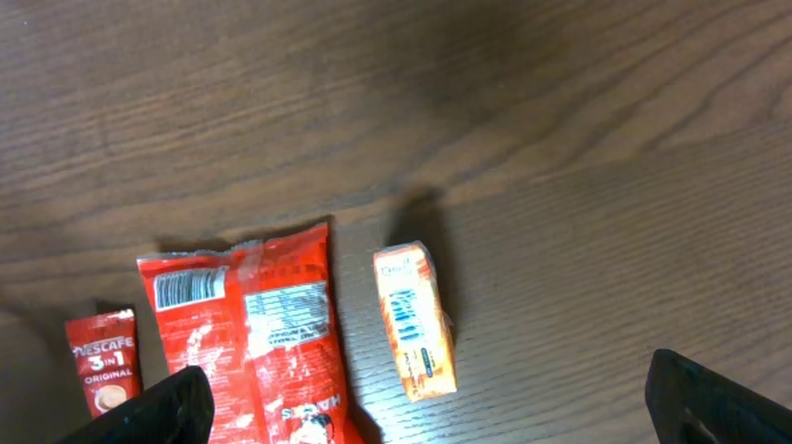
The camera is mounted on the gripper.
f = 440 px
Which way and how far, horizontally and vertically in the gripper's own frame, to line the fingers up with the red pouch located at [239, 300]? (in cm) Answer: In the end effector's frame, pointing the fingers straight at the red pouch located at [239, 300] calls for a shift of 9.6 centimeters left and 5.6 centimeters down.
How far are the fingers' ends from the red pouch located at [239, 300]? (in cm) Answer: The fingertips are 16.7 centimeters from the red pouch located at [239, 300].
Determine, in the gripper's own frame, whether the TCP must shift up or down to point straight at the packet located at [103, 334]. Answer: In the tool frame, pointing straight at the packet located at [103, 334] requires the gripper to move down.
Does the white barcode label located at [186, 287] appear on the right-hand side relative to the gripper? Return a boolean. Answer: false
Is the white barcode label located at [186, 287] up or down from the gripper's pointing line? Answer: To aim directly at the white barcode label located at [186, 287], the end effector must shift, in its own frame, down.
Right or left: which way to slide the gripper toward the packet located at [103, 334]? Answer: Left for the packet located at [103, 334].
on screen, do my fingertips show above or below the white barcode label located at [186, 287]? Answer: In the picture, the fingertips are below the white barcode label located at [186, 287].
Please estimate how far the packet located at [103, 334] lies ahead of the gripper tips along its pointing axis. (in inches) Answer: 5.4 inches in the pointing direction.
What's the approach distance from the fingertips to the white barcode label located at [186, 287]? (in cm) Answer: 13.0 centimeters ahead.
